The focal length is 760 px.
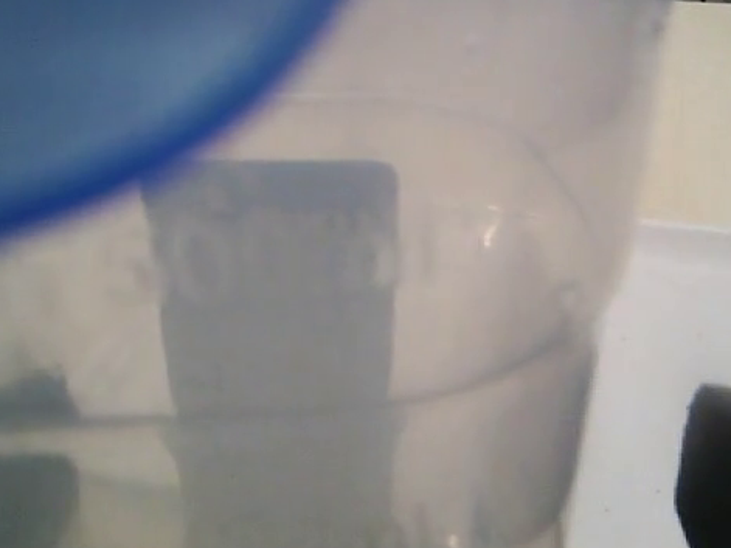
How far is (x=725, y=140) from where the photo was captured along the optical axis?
417 mm

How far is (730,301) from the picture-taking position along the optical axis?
0.917 ft

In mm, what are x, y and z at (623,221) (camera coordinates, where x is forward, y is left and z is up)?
(339, -115, 24)

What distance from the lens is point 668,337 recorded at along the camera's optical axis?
0.863ft

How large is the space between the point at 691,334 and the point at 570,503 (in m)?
0.094

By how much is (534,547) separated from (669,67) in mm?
447

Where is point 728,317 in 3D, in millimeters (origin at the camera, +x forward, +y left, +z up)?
(271, -129, -15)

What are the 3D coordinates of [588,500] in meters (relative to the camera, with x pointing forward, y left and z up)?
(0.202, -0.059, -0.060)

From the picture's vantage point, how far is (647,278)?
0.296 metres

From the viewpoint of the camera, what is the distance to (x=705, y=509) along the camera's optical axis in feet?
0.325

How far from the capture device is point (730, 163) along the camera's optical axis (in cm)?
39.0

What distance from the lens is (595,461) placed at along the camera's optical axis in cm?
21.4

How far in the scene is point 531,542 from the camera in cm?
19.1

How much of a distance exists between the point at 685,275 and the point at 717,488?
0.218 meters

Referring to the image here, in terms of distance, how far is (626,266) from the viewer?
0.305 m
